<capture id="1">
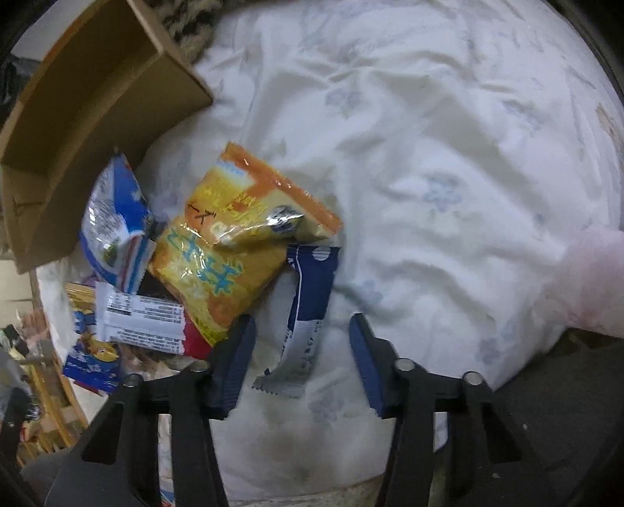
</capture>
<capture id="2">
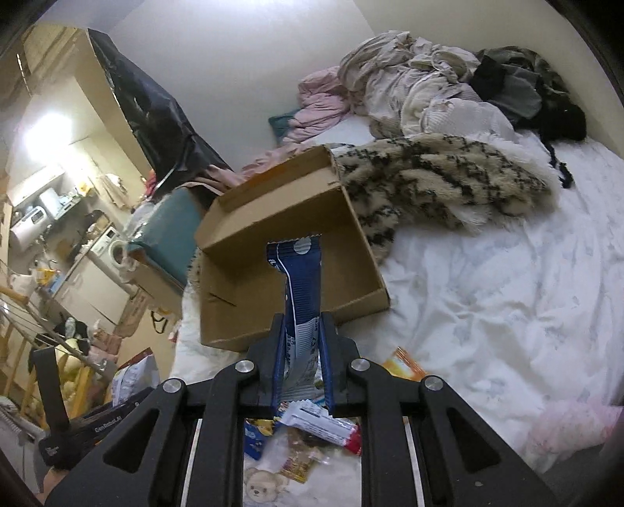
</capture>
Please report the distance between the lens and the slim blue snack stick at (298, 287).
11.5 cm
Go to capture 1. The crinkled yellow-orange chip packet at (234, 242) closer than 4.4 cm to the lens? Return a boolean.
false
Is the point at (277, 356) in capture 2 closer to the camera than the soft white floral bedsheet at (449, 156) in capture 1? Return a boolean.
true
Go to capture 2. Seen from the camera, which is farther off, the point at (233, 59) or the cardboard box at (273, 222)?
the point at (233, 59)
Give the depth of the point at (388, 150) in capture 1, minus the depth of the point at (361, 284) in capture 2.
-25.5 cm
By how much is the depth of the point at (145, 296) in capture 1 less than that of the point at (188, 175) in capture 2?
79.8 cm
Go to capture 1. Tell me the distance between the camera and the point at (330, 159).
12.7 cm
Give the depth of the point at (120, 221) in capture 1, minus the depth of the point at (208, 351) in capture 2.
-32.1 cm
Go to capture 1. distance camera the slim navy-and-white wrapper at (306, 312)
11.6 cm
